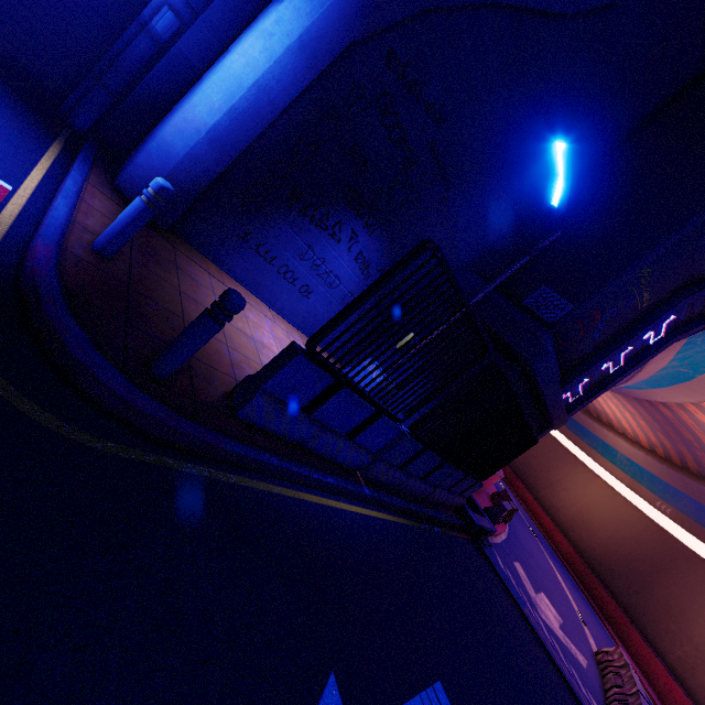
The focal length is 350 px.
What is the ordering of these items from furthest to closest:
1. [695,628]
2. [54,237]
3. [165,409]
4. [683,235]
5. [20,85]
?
[695,628], [683,235], [20,85], [54,237], [165,409]

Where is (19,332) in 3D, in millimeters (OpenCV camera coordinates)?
(-2493, -152, 2637)

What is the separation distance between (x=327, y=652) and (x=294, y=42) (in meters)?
7.26

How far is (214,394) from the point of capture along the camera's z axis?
12.5 ft

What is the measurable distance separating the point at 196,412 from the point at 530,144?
9016 mm

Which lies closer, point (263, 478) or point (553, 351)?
point (263, 478)

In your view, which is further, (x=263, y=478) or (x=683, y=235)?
(x=683, y=235)

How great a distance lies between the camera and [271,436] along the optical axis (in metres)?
4.19

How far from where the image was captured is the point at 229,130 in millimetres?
5375

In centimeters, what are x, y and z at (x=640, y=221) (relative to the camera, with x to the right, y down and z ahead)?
(644, -292, 789)

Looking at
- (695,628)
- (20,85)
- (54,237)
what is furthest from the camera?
(695,628)

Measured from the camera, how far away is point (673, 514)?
2692 cm

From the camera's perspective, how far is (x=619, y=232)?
802 centimetres

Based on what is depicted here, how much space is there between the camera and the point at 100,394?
8.97 feet

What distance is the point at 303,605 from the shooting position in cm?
308

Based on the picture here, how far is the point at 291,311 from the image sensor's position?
836 cm

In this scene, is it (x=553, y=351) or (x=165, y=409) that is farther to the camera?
(x=553, y=351)

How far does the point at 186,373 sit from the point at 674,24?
39.3 feet

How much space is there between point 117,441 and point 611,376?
42.1 feet

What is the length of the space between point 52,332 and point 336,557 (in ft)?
11.4

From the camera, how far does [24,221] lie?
3.53 meters

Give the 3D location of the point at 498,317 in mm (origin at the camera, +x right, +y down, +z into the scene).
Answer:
(3253, -773, 7855)

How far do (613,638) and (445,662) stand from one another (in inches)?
991
